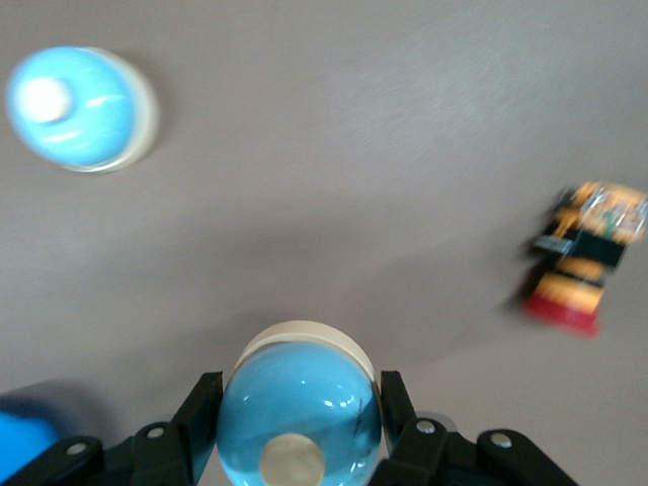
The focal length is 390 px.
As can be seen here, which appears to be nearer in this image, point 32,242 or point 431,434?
point 431,434

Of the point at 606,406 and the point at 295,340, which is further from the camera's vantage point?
the point at 606,406

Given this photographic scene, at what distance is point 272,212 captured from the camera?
0.22m

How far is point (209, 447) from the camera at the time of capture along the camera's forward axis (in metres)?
0.13

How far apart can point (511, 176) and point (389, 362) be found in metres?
0.13

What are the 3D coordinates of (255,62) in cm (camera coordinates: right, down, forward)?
(-3.8, -9.8, 21.0)

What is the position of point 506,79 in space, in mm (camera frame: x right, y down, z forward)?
(96, -88, 207)

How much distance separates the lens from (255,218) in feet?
0.73

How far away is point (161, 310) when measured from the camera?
0.771ft

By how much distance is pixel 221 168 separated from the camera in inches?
8.68

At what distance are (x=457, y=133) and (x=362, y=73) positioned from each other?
0.06 m

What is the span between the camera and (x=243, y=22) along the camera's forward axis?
0.679 ft

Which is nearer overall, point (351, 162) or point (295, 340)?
point (295, 340)

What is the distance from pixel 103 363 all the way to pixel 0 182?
12.3 cm

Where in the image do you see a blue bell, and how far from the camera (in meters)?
(299, 410), 0.120 meters

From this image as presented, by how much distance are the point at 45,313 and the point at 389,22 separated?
0.858ft

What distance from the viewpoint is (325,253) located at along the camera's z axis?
22.5 centimetres

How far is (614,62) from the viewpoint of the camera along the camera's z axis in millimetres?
203
